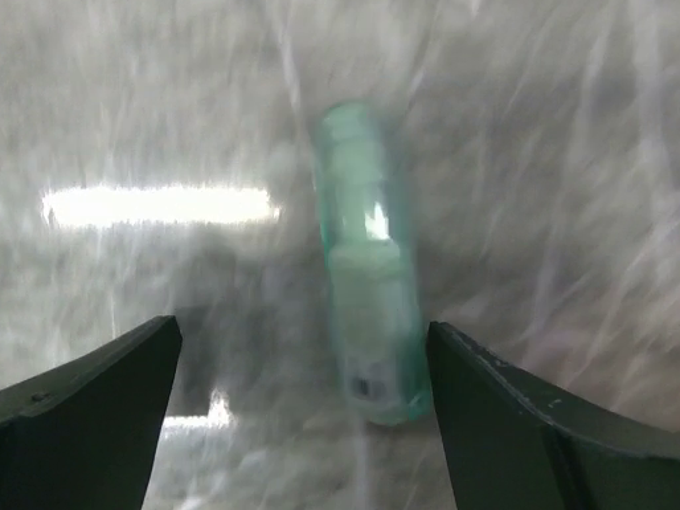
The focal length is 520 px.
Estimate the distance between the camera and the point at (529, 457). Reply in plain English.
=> I'd estimate 7.7cm.
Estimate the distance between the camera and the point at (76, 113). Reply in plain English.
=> I'd estimate 14.5cm.
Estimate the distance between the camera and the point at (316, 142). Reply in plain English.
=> I'd estimate 14.9cm.
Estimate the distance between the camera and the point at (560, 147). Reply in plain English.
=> I'd estimate 15.2cm.
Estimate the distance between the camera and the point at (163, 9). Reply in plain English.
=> I'd estimate 14.2cm.
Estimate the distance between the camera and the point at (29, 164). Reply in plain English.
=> I'd estimate 14.6cm.
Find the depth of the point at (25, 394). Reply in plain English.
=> Depth: 8.6cm.
